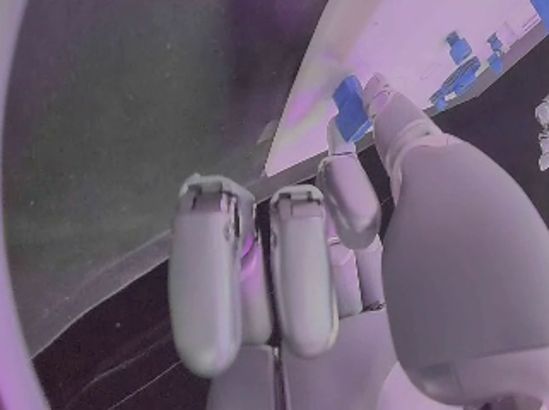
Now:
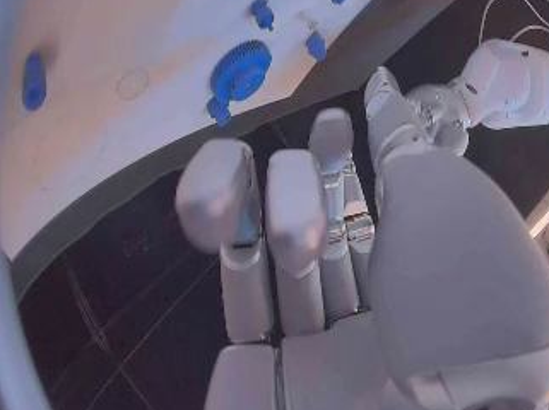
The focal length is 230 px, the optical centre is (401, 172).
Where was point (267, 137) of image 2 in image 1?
hidden
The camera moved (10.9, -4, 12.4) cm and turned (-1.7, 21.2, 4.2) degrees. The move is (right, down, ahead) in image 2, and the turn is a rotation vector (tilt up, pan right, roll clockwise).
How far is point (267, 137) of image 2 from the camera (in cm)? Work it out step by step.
In image 1: hidden, so can't triangulate
Estimated depth ≈ 76.6 cm
